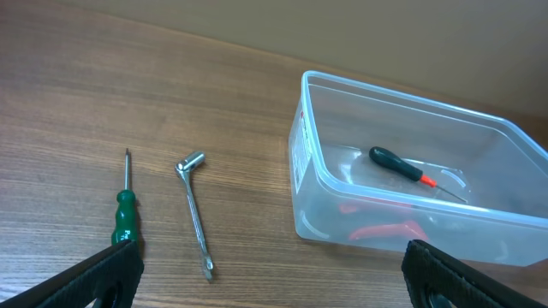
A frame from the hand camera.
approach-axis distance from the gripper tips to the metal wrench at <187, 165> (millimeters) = 190
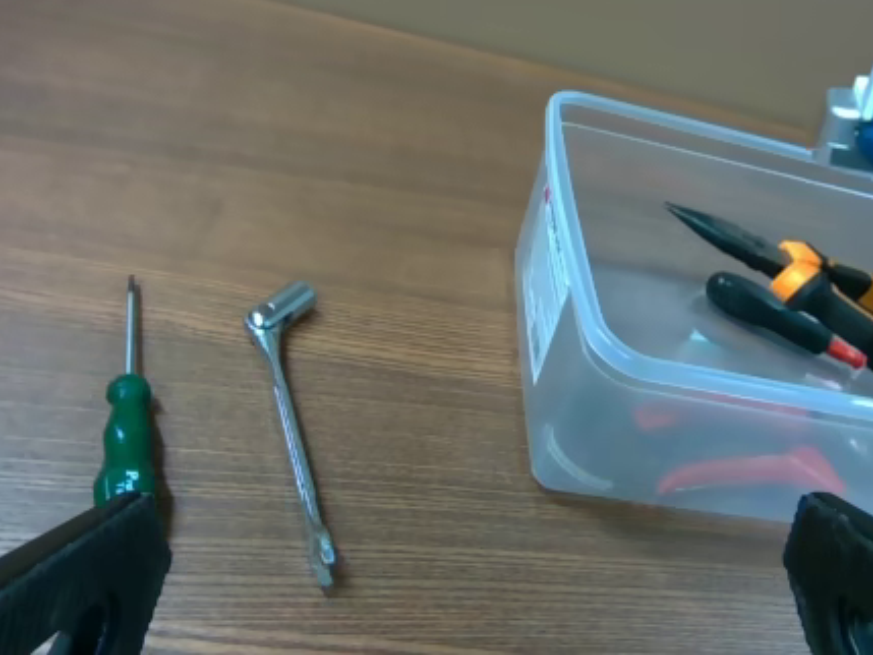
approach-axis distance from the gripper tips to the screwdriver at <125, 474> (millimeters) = 100
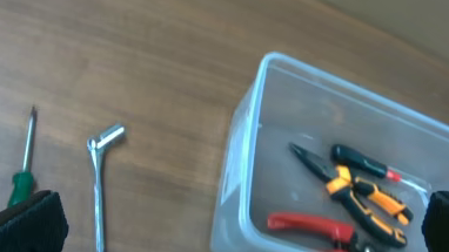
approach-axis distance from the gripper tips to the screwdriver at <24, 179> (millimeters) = 158
